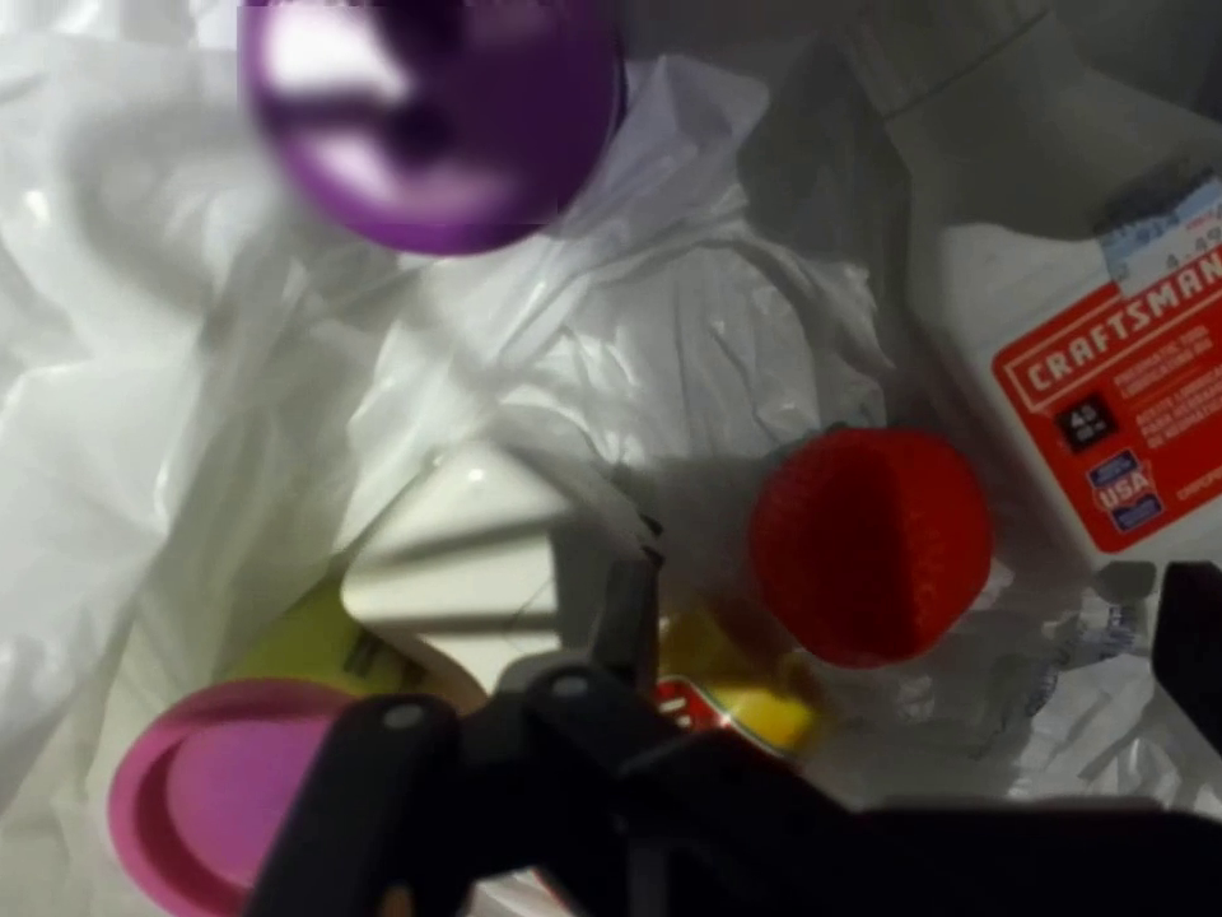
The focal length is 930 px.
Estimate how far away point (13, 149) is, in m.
0.115
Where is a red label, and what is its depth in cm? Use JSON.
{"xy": [1158, 394], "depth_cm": 15.8}
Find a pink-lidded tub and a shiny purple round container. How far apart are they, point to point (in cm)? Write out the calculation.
Pink-lidded tub: pixel (241, 789), depth ~ 15.2 cm
Shiny purple round container: pixel (451, 139), depth ~ 11.5 cm
Offset in the image plane ~ 10.3 cm
Depth offset = 15.2 - 11.5 = 3.7 cm
Total distance = sqrt(offset in the image plane**2 + depth offset**2) = sqrt(10.3**2 + 3.7**2) = 10.9 cm
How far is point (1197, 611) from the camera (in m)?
0.146
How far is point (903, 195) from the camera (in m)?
0.167
